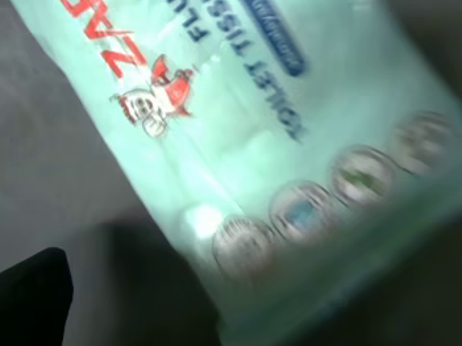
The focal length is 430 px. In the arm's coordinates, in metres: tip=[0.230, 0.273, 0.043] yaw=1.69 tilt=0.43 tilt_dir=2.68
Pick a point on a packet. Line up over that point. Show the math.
Packet: pixel (303, 153)
Spot straight below the gripper: (258, 267)
Error right in the image ≈ 0.009 m
Error up in the image ≈ 0.026 m
Image right, in the arm's axes = (cos(yaw), sin(yaw)) = (cos(1.69), sin(1.69)) = (-0.119, 0.993)
Image up, in the arm's axes = (-sin(yaw), cos(yaw)) = (-0.993, -0.119)
Move = error right × image right + error up × image up = 0.009 × (-0.119, 0.993) + 0.026 × (-0.993, -0.119) = (-0.027, 0.006) m
Target = tip + move = (0.230, 0.273) + (-0.027, 0.006) = (0.203, 0.279) m
Distance to move = √((-0.027)² + 0.006²) = 0.028 m
Lined up before the move (within 0.02 m)? 0.028 ≥ 0.02, so no
